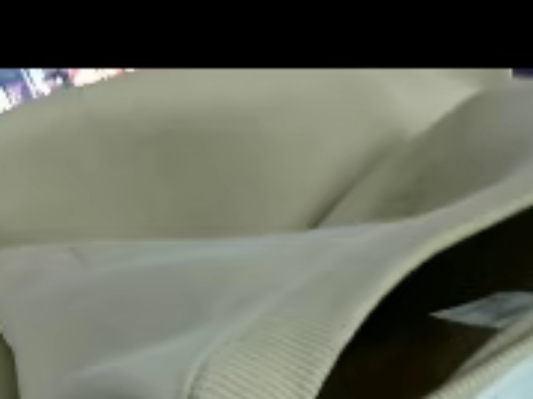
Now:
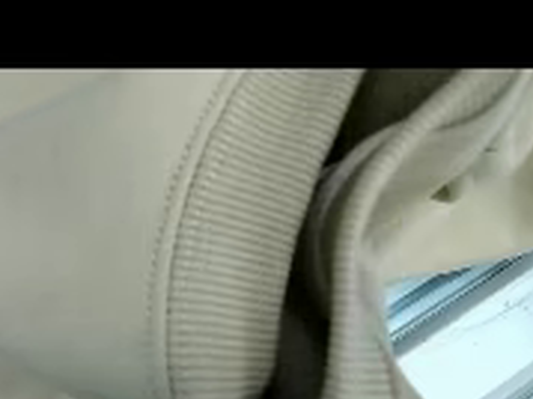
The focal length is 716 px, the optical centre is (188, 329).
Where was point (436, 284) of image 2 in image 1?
out of view
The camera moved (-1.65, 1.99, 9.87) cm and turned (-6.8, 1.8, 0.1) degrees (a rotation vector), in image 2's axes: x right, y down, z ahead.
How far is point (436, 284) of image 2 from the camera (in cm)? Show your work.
Match in image 1: out of view, so can't triangulate
Estimated depth ≈ 42.4 cm
